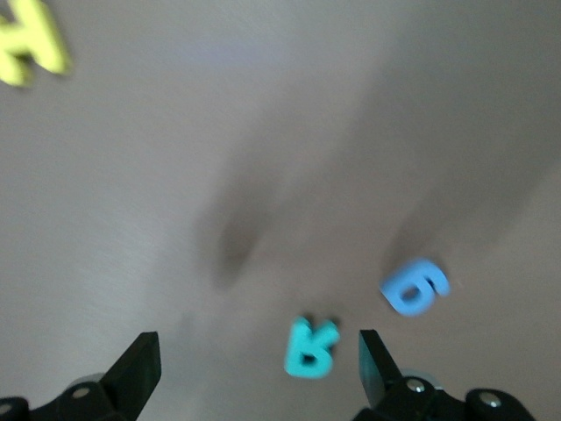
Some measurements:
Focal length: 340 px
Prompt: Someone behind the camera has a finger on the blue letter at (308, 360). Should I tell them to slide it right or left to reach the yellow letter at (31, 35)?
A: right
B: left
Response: B

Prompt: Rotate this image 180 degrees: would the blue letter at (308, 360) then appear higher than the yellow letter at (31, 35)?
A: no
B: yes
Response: B

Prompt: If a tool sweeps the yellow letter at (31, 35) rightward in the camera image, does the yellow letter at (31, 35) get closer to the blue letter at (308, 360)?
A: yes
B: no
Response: A

